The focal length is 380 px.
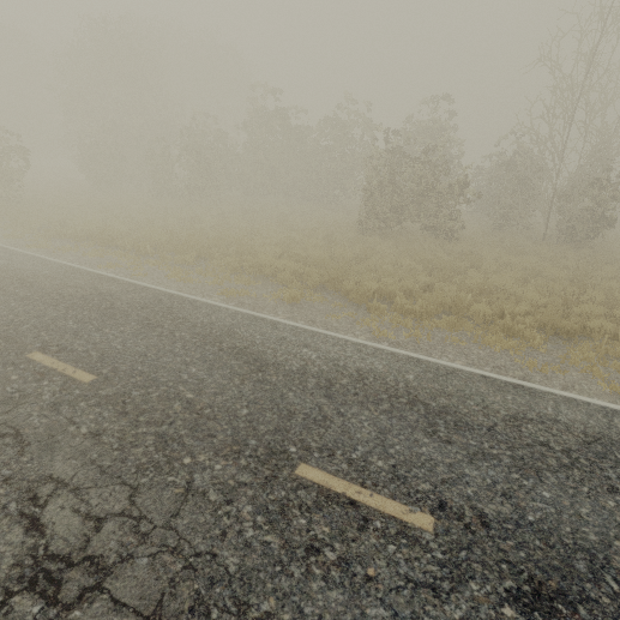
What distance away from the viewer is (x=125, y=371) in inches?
240

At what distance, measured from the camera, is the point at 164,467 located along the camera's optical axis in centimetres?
437

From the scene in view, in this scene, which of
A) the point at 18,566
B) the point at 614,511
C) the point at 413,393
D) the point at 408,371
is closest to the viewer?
the point at 18,566

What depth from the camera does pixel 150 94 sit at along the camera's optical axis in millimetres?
30091

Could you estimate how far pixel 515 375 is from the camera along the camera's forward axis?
22.8 ft

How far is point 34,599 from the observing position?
316cm

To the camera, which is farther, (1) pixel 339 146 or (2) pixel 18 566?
(1) pixel 339 146

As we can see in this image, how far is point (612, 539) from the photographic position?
374 centimetres

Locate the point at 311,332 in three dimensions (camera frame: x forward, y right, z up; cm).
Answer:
(791, 4, -45)

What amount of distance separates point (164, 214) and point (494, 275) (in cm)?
1495

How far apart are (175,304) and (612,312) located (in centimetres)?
1135

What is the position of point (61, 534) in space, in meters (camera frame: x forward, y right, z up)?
(3.64, -2.24, -2.02)

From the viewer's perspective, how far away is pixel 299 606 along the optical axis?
3.13 meters

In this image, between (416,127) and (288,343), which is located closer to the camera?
(288,343)

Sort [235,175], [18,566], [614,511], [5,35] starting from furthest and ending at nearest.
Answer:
[5,35]
[235,175]
[614,511]
[18,566]

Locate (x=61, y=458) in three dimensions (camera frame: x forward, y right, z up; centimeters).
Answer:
(444, -276, -164)

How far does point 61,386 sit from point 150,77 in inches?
1274

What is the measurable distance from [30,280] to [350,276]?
28.4 ft

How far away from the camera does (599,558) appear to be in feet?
11.7

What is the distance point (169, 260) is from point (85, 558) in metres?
10.4

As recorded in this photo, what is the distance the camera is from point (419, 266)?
506 inches
